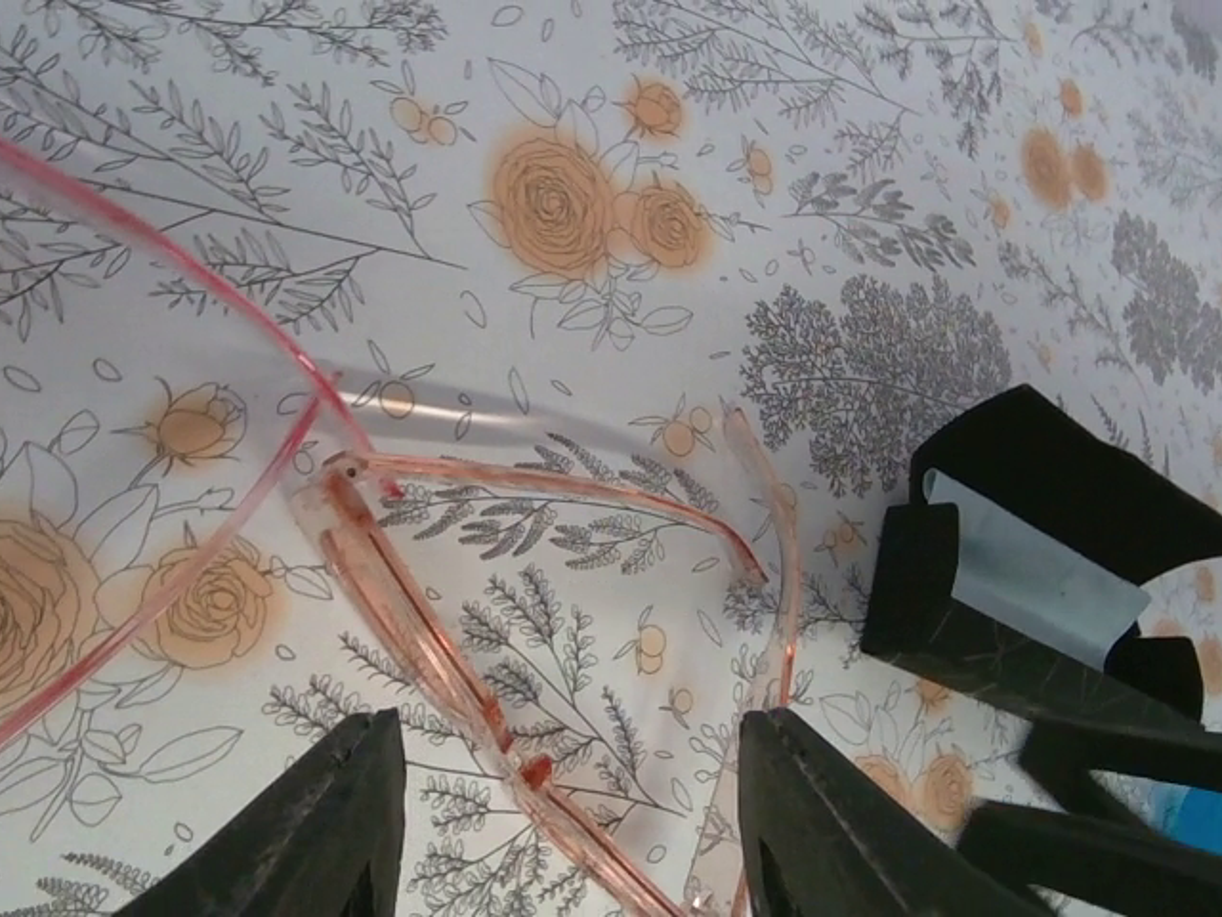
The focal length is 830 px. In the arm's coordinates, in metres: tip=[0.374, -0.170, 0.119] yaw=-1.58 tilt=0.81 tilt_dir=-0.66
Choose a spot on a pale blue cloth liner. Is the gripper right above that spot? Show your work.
Pale blue cloth liner: at (1026, 581)
Going straight down, the gripper lands at: (312, 681)
Gap right in the image ~ 0.267 m
Gap up in the image ~ 0.024 m
Image right, in the arm's axes = (cos(yaw), sin(yaw)) = (cos(-1.58), sin(-1.58)) = (-0.009, -1.000)
Image up, in the arm's axes = (-sin(yaw), cos(yaw)) = (1.000, -0.009)
Move = gap right * image right + gap up * image up = 0.267 * (-0.009, -1.000) + 0.024 * (1.000, -0.009) = (0.022, -0.267) m
Goal = tip + move = (0.374, -0.170) + (0.022, -0.267) = (0.396, -0.437) m
Length of the move = sqrt(0.022**2 + (-0.267)**2) = 0.268 m
Lined up (within 0.02 m)? 0.268 >= 0.02, so no
